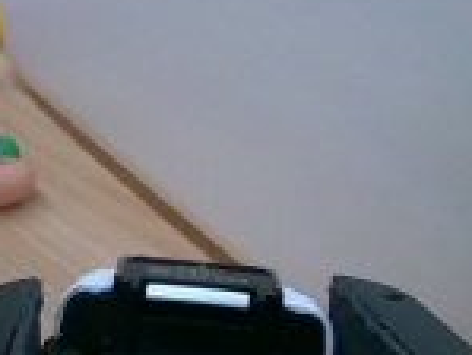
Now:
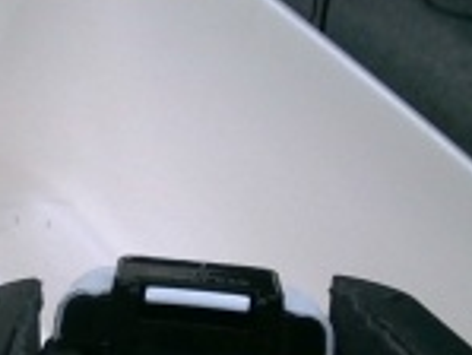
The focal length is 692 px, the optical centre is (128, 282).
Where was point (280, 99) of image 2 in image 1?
out of view
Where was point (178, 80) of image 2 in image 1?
out of view
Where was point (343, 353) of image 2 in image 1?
on the gripper
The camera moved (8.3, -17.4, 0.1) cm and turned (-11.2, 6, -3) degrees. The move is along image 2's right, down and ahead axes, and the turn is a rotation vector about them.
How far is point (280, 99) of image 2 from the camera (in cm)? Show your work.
Match in image 1: out of view, so can't triangulate
Estimated depth ≈ 20.1 cm
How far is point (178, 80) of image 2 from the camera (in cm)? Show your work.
Match in image 1: out of view, so can't triangulate
Estimated depth ≈ 22.8 cm
